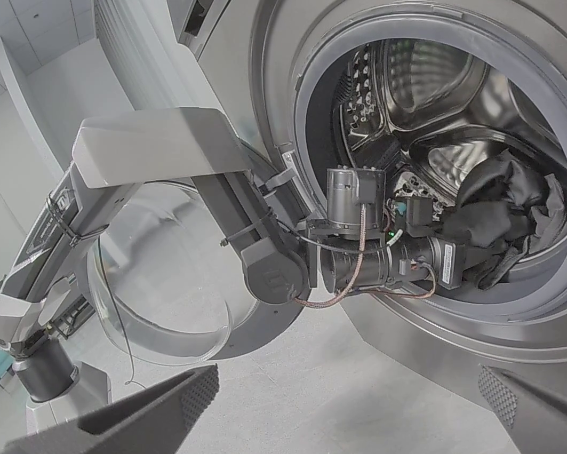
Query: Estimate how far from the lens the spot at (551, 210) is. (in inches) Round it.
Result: ~9 inches
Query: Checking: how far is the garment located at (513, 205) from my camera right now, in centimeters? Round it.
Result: ~28 centimeters
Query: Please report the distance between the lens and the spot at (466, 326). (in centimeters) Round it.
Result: ~28 centimeters
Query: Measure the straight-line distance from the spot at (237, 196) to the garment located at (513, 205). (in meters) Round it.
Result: ~0.33 meters
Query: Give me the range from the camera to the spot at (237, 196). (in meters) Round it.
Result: ~0.25 meters
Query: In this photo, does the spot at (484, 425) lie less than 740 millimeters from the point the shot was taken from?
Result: yes
